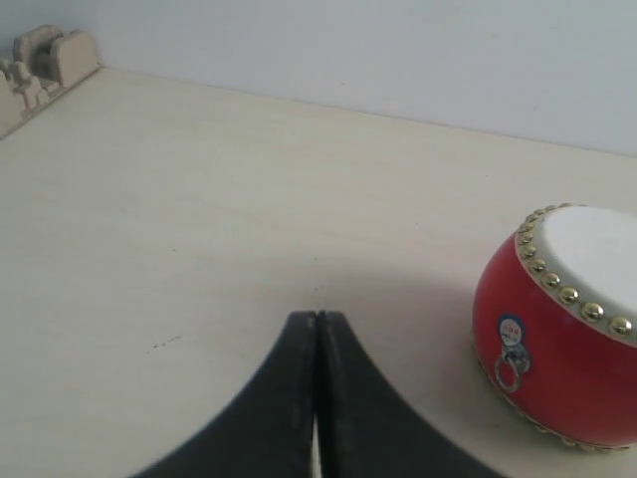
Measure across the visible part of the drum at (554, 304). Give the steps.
Real span ≈ 13.7 cm
Edges: (554, 205), (554, 433)
Span in the image = 433 − 205 = 228 px
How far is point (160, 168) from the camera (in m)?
0.497
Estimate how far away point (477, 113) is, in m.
0.658
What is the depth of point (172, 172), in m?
0.493
